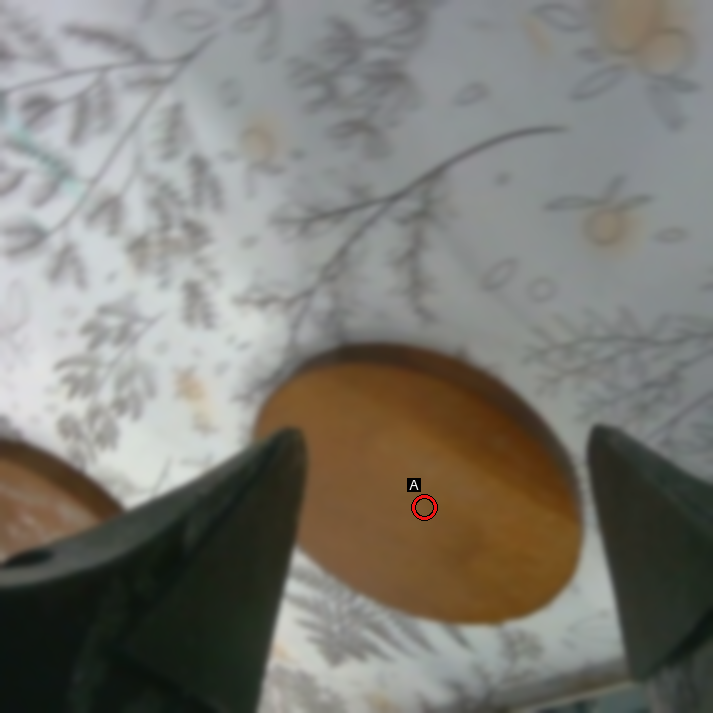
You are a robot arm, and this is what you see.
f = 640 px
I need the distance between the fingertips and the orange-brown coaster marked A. 5.7 cm
